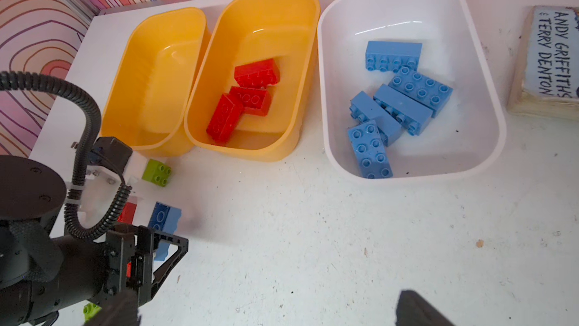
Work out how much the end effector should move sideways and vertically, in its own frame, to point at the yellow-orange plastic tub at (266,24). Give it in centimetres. 1.2 centimetres right / 4.6 centimetres up.
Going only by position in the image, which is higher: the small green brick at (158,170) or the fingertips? The small green brick at (158,170).
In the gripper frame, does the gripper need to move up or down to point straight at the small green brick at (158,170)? Down.
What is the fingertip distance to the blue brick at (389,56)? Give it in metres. Approximately 0.344 metres.
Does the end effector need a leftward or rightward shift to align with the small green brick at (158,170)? Left.
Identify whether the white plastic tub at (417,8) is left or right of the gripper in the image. Right.
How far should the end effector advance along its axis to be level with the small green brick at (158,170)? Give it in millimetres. Approximately 305 millimetres.
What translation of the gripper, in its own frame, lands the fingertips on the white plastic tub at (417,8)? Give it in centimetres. 21.0 centimetres right / 7.3 centimetres up / 34.6 centimetres forward.
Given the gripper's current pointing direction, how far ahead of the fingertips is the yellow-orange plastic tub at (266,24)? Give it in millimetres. Approximately 444 millimetres.
